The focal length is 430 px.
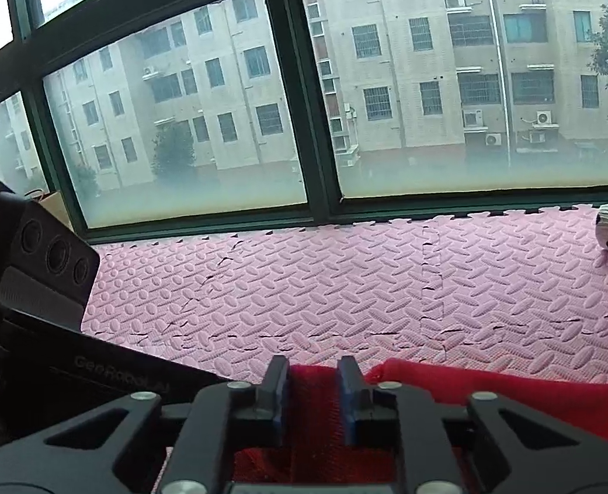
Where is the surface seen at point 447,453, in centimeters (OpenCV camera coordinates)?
(2.4, 3.4, 6.4)

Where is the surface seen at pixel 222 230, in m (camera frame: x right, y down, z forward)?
(-0.144, -0.030, 0.759)

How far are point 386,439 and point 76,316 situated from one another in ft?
0.630

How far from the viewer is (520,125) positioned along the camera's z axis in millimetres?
590

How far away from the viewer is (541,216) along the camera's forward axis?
0.550m

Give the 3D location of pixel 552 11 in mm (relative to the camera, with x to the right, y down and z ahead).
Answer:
(362, -349, 493)

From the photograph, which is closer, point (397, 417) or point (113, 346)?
point (397, 417)

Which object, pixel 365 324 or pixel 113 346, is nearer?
pixel 113 346

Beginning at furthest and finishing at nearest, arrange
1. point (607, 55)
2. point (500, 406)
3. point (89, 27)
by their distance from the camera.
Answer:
point (89, 27)
point (607, 55)
point (500, 406)

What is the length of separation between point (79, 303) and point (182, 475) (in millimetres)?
192

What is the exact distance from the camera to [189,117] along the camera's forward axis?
74.7cm

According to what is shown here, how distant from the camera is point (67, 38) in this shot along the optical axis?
2.297 feet

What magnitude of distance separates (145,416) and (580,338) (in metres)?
0.365

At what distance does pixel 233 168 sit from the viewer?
767 mm

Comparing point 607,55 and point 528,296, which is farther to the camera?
point 607,55

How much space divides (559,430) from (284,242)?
1.917 feet

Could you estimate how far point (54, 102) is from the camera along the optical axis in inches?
32.15

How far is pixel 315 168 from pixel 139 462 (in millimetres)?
630

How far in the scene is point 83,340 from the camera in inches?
5.00

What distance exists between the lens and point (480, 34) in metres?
0.547

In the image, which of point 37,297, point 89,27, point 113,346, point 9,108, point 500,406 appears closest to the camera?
point 500,406

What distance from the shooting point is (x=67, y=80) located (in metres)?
0.782

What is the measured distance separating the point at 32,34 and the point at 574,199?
107.9 cm
